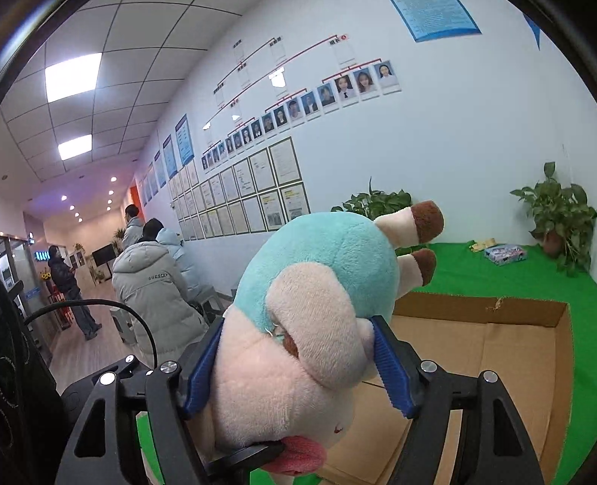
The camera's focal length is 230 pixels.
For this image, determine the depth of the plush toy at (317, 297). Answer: 0.09 meters
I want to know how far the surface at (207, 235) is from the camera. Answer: 3.04 meters
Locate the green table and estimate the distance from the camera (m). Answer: (486, 275), 0.81 meters
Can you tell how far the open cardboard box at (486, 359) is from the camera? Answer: 0.35 meters
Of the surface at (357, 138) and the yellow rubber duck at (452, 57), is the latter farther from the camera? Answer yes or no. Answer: Not in the image
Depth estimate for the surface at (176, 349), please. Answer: 1.27 meters
